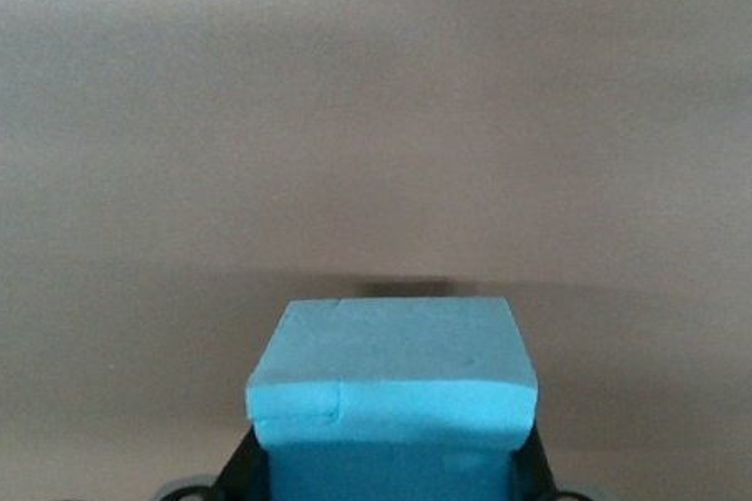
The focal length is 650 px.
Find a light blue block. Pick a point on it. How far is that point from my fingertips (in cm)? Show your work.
Where the fingertips would meet: at (396, 465), depth ≈ 16.4 cm
Light blue block: at (392, 405), depth ≈ 13.0 cm
Forward = object depth - fingertip depth = 13.0 - 16.4 = -3.4 cm
Right of the fingertips ≈ 0.1 cm
Down from the fingertips ≈ -2.5 cm
Total distance = sqrt(forward^2 + right^2 + down^2) = sqrt((-3.4)^2 + 0.1^2 + (-2.5)^2) = 4.2 cm
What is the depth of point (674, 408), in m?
0.222
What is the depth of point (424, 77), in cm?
18.3
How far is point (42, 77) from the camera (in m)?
0.184
